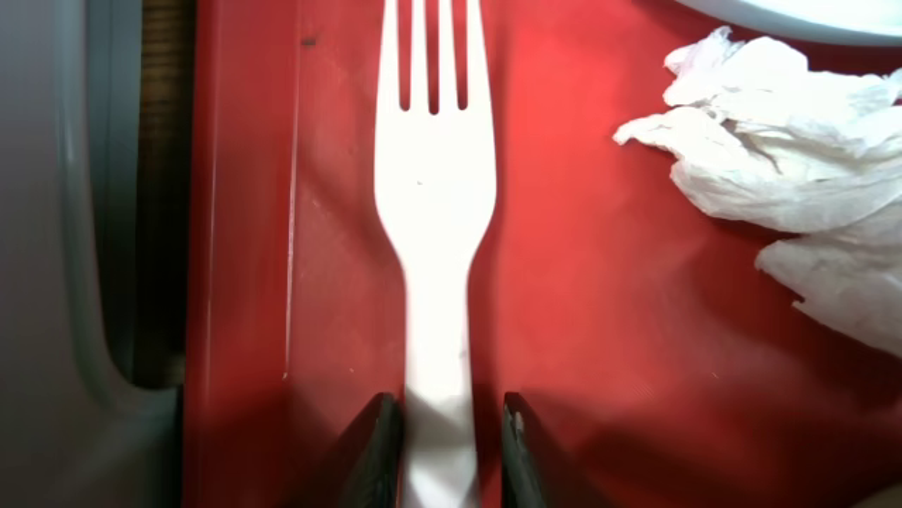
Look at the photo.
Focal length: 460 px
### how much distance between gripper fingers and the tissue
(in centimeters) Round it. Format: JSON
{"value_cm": 8}

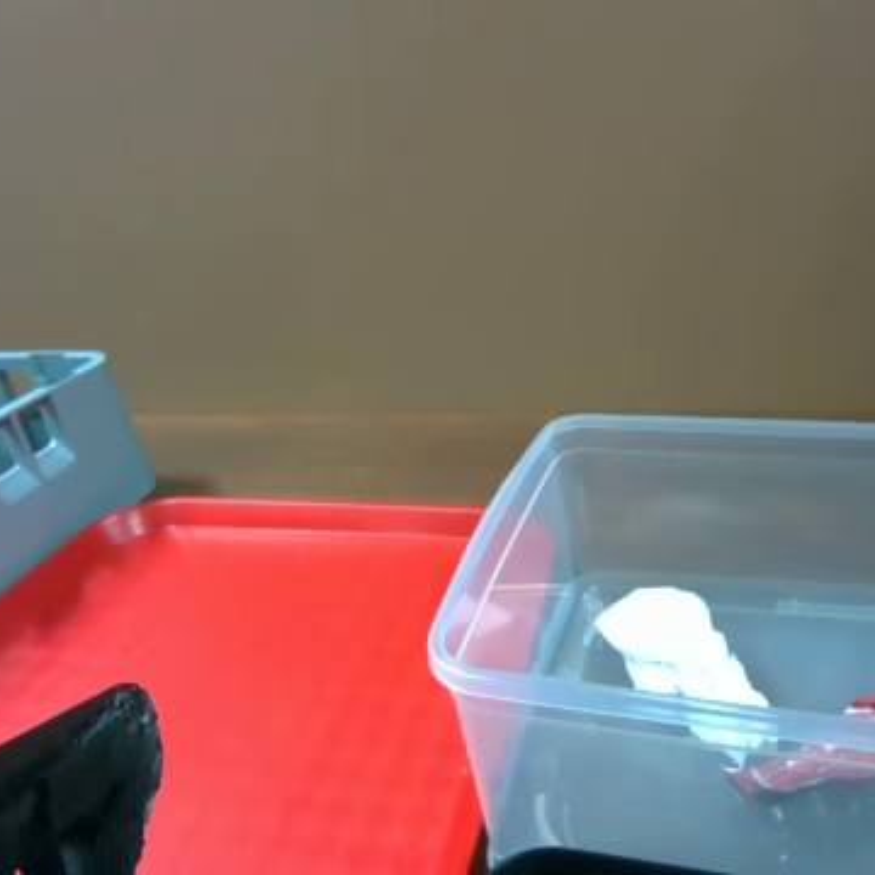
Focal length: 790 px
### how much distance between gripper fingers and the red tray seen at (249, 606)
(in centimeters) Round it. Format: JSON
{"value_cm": 37}

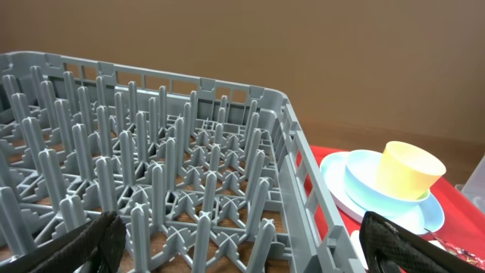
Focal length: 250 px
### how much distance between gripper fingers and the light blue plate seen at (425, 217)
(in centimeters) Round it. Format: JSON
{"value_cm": 38}

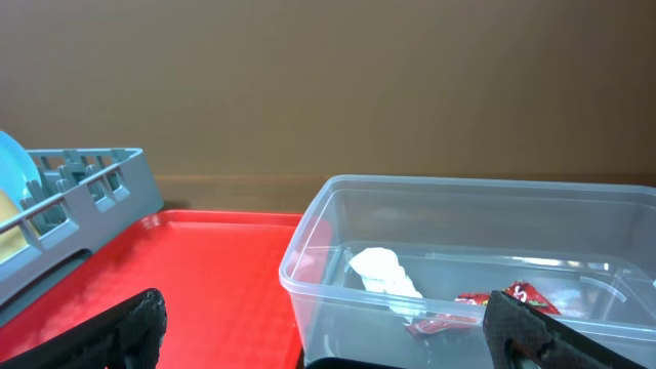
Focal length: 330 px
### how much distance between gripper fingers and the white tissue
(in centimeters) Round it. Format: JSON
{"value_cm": 25}

